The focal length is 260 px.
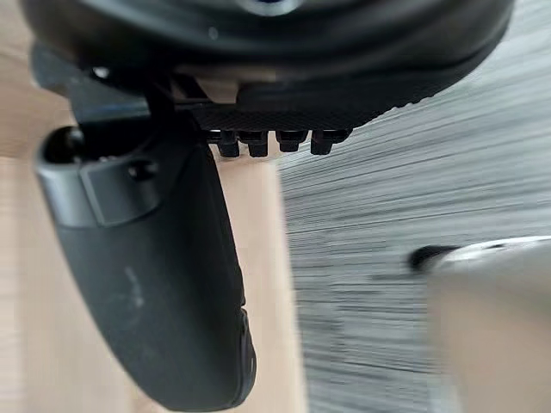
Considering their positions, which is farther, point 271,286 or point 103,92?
point 271,286

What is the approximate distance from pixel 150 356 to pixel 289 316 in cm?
65.3

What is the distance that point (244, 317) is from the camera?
8.4 centimetres

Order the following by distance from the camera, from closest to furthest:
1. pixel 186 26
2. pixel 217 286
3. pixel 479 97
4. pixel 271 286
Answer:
pixel 186 26 < pixel 217 286 < pixel 479 97 < pixel 271 286

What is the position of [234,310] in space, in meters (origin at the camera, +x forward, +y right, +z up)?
(0.067, -0.012, -0.026)

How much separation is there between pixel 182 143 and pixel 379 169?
596mm

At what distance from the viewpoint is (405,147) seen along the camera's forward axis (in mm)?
564

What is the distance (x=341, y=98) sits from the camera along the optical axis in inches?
2.37

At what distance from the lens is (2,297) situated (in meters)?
0.42

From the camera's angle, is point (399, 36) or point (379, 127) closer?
point (399, 36)

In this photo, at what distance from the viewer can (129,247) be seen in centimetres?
4.7

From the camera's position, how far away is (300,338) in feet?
2.19

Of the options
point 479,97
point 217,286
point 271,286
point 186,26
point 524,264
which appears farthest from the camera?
point 271,286

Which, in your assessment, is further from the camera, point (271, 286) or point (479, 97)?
point (271, 286)

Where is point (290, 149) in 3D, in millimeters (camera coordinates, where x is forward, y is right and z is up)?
(139, 5, 32)

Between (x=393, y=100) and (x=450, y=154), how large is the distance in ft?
1.84

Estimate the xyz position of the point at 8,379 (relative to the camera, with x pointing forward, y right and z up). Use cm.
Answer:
(40.0, -44.0, -27.3)

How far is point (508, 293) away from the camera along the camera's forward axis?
146 mm

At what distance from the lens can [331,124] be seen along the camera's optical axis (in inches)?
3.11

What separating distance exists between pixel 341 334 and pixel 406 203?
33.5 cm

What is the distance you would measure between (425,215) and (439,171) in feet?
0.30

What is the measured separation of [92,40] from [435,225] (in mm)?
597

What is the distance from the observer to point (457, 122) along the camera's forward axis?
0.52 meters
